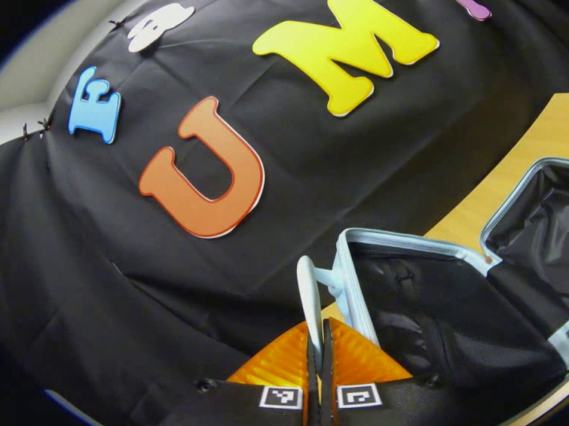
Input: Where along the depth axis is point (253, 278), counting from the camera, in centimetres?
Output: Around 57.3 centimetres.
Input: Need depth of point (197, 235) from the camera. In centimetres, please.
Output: Around 56.4 centimetres.
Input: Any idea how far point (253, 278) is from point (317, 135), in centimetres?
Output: Around 40.2 centimetres.
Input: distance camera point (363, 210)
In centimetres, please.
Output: Around 49.3 centimetres.
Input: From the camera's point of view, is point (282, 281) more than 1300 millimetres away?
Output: No.
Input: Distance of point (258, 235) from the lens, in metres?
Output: Around 0.543 metres.
